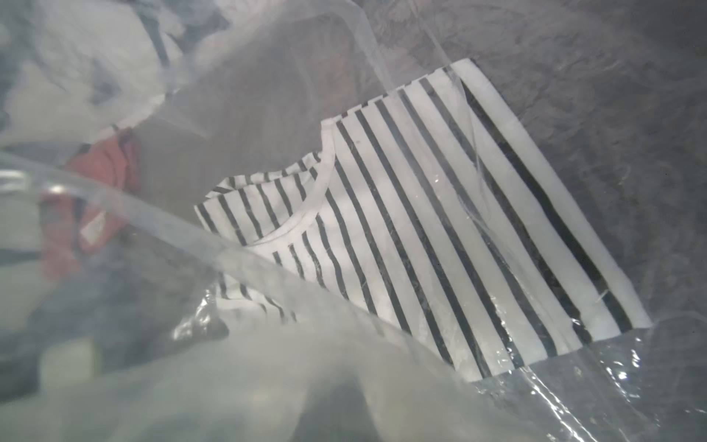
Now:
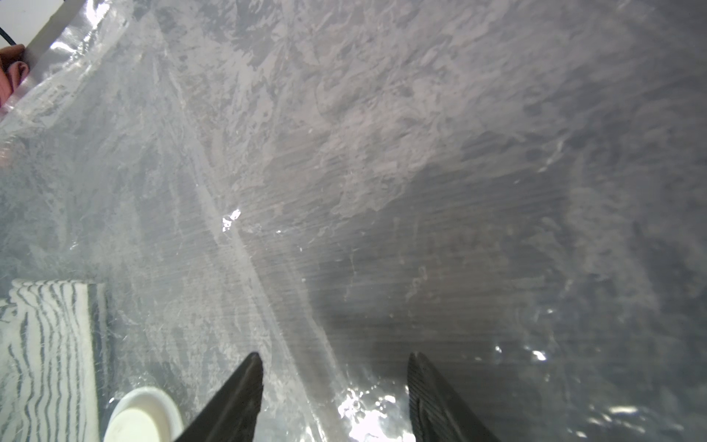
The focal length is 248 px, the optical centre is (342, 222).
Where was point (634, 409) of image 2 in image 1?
out of view
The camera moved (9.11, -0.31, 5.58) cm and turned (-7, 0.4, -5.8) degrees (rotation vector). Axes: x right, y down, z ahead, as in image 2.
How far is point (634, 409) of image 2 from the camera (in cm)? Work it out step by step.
In image 1: out of view, so can't triangulate
Estimated depth ≈ 7.0 cm
